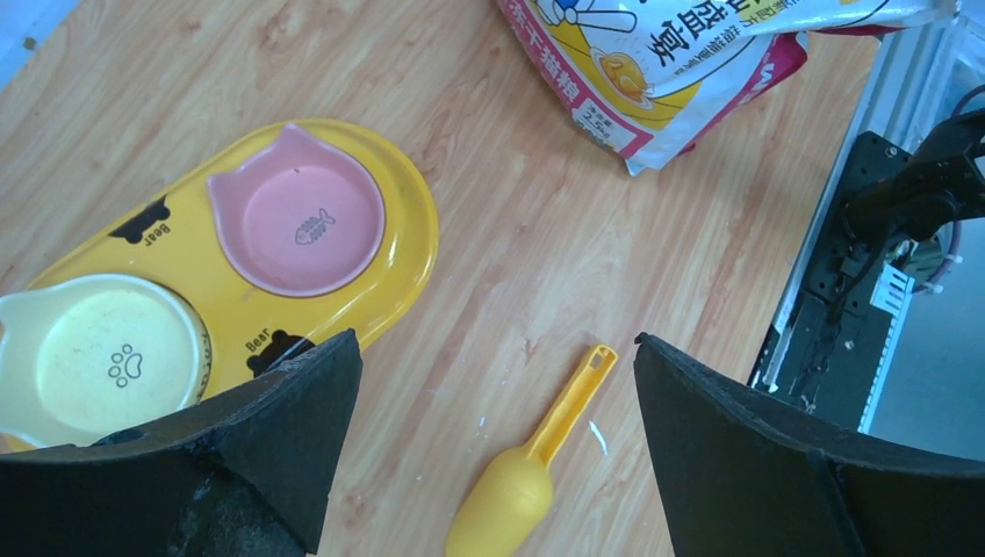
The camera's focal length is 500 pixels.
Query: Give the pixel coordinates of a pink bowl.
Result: (296, 222)
